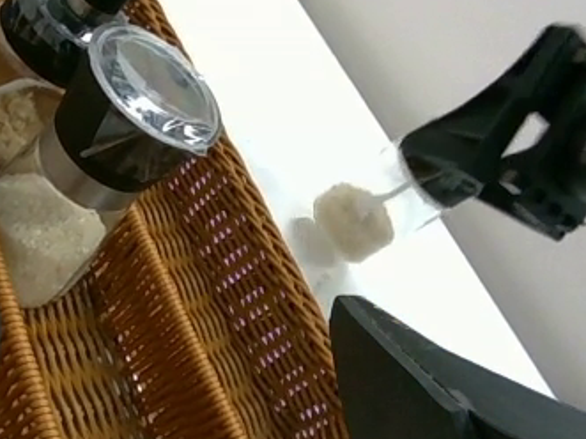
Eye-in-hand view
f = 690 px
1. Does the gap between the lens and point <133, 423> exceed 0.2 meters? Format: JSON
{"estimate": true}
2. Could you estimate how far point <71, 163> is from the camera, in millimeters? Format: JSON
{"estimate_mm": 261}
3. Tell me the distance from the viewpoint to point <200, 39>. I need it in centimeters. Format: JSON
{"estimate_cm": 64.6}
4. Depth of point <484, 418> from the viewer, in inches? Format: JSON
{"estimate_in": 3.2}
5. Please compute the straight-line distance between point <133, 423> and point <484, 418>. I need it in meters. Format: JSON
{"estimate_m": 0.271}
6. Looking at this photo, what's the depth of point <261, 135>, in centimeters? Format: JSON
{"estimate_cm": 61.7}
